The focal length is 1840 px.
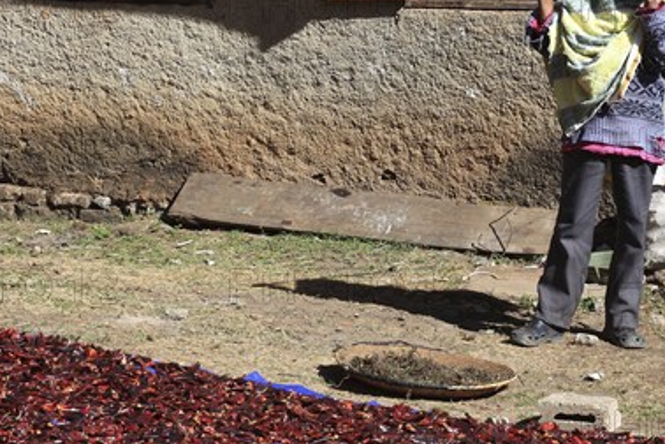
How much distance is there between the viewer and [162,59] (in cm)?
1123

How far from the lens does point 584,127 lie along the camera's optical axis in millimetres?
8130

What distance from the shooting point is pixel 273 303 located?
913 cm

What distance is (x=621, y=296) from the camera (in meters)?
8.31

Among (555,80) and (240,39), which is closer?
(555,80)

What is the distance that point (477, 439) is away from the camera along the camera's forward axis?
631cm

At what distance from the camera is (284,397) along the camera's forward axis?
6.91 m

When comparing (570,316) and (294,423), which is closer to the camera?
(294,423)

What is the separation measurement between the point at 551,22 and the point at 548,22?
0.06 ft

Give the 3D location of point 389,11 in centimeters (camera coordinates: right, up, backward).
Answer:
(33, 121, -1057)

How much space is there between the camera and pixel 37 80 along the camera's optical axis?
457 inches

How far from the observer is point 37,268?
32.7 feet

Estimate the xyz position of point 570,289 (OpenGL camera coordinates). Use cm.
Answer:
(108, -31, -828)

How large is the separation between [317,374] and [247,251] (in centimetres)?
264

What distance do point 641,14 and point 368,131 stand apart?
10.1 feet

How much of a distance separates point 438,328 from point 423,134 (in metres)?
2.16

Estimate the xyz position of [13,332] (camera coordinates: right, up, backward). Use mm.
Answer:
(-1323, -455, -7672)

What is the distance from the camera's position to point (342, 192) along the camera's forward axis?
1079 centimetres

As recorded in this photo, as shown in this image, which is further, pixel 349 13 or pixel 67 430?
pixel 349 13

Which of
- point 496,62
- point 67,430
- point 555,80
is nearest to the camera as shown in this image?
point 67,430

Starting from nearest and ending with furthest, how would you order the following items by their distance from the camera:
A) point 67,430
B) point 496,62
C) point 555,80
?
point 67,430
point 555,80
point 496,62

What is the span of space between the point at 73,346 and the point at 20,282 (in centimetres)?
203

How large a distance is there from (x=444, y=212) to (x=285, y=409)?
391cm
